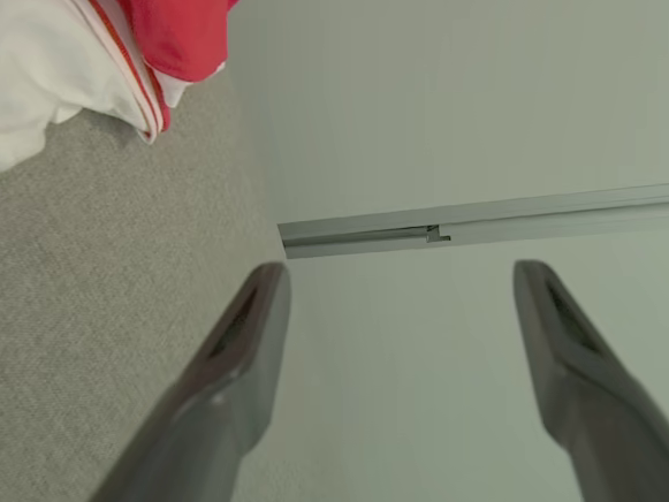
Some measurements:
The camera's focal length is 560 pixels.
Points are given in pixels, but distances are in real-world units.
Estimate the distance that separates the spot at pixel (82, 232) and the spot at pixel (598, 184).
About 670 mm
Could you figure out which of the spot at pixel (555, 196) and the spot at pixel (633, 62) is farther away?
The spot at pixel (555, 196)
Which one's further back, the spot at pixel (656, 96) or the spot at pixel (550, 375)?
The spot at pixel (656, 96)
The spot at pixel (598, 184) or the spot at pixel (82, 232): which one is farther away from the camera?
The spot at pixel (598, 184)
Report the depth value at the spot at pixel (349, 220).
About 796 mm
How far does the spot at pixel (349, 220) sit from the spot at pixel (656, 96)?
About 430 mm
